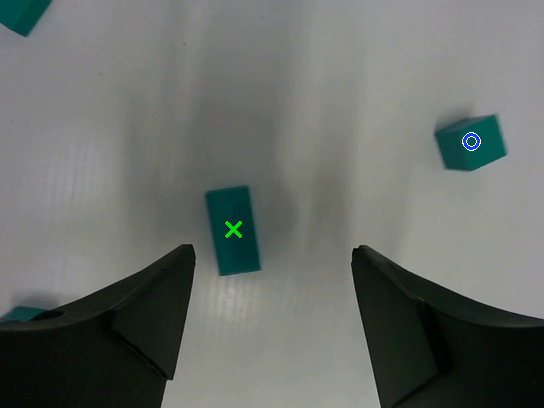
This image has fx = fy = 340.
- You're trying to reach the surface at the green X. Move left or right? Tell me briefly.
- Left, judging by the image.
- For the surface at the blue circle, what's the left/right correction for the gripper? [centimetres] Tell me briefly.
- Approximately 11.1 cm to the right.
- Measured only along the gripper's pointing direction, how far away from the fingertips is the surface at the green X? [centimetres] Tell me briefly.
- The surface at the green X: 3.3 cm.
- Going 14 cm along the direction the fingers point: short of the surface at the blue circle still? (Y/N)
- N
